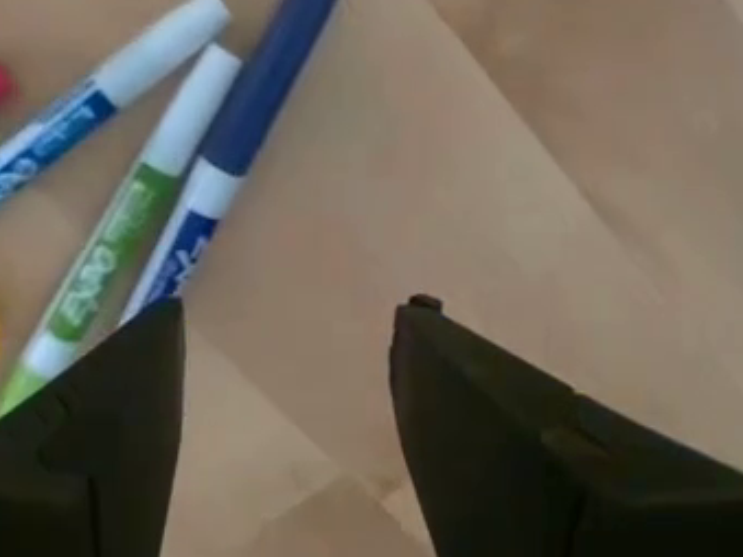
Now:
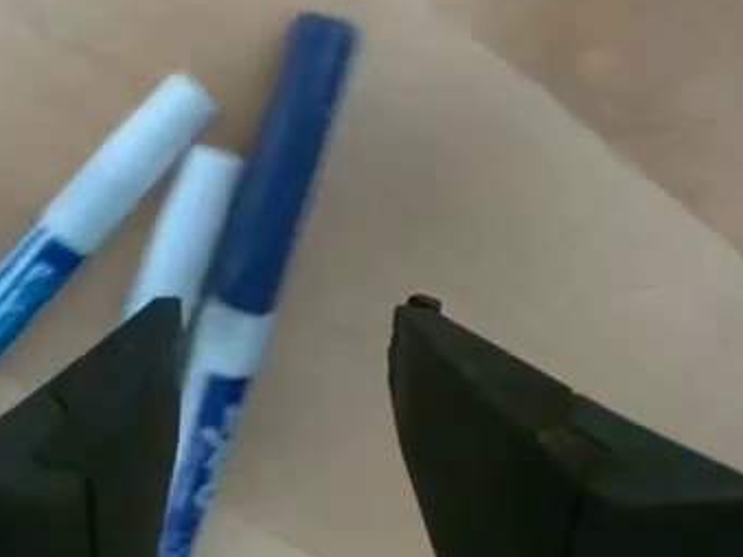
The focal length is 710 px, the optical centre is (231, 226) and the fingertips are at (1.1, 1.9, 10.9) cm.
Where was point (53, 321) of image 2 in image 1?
[86, 153]
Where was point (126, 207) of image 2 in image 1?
[154, 79]
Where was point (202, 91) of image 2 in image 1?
[224, 6]
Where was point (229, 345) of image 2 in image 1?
[208, 193]
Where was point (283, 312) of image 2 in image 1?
[253, 176]
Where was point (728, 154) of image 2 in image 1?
[591, 125]
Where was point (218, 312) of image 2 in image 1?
[204, 169]
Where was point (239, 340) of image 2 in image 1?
[217, 191]
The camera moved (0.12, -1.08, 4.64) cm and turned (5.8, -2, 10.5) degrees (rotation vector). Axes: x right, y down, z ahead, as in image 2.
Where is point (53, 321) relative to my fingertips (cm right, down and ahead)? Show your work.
Match in image 1: (86, 153)
Lens distortion: small
With the camera's turn undone = (86, 153) rotated by (-5.8, 2, -10.5) degrees = (108, 250)
Shift in y = 250 - 321 = -71 px
Pixels from centre = 250 - 226 = 24 px
Depth = (focal length * move down - pixels from centre * move ahead) / shift = (710 * (-1.08) - 24 * 4.64) / (-71) = (-766.8 - 111.36) / (-71) = -878.16 / (-71) = 12.4 cm
Right of the camera = (x - centre x) * depth / focal length = (53 - 231) * 12.4 / 710 = -3.1 cm
Down from the camera = (y - centre y) * depth / focal length = (321 - 226) * 12.4 / 710 = 1.7 cm
From the fingertips = (right, down, depth) - fingertips = (-3.1, 1.7, 12.4) - (1.1, 1.9, 10.9) = (-4.2, -0.2, 1.5) cm
Is that point where the fingertips would close? maybe
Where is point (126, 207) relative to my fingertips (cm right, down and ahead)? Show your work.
Match in image 1: (154, 79)
Lens distortion: small
With the camera's turn undone = (154, 79) rotated by (-5.8, 2, -10.5) degrees = (161, 167)
Shift in y = 167 - 207 = -40 px
Pixels from centre = 167 - 226 = -59 px
Depth = (focal length * move down - pixels from centre * move ahead) / shift = (710 * (-1.08) - (-59) * 4.64) / (-40) = (-766.8 - (-273.76)) / (-40) = -493.04 / (-40) = 12.3 cm
Right of the camera = (x - centre x) * depth / focal length = (126 - 231) * 12.3 / 710 = -1.8 cm
Down from the camera = (y - centre y) * depth / focal length = (207 - 226) * 12.3 / 710 = -0.3 cm
From the fingertips = (right, down, depth) - fingertips = (-1.8, -0.3, 12.3) - (1.1, 1.9, 10.9) = (-2.9, -2.2, 1.4) cm
Is that point where the fingertips would close? no
